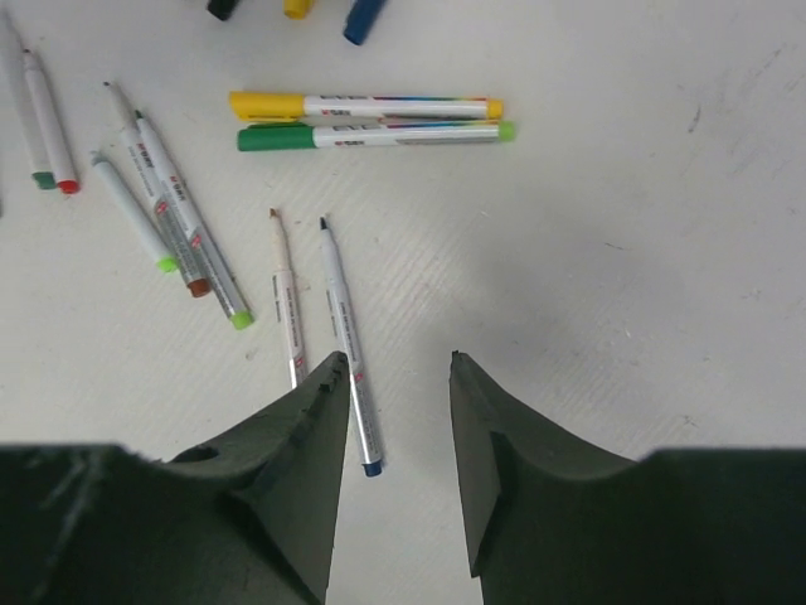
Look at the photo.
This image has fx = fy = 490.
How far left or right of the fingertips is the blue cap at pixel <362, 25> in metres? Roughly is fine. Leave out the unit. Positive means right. -0.02
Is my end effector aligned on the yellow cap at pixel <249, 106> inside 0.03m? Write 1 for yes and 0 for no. 0
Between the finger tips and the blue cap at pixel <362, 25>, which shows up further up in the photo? the blue cap at pixel <362, 25>
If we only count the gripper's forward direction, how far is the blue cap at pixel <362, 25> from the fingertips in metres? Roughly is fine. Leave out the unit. 0.18
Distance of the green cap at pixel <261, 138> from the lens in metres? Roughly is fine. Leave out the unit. 0.25
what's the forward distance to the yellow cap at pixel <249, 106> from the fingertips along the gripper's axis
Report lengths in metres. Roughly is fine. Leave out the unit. 0.16
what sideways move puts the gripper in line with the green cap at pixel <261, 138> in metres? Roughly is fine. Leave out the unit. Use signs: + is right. -0.07
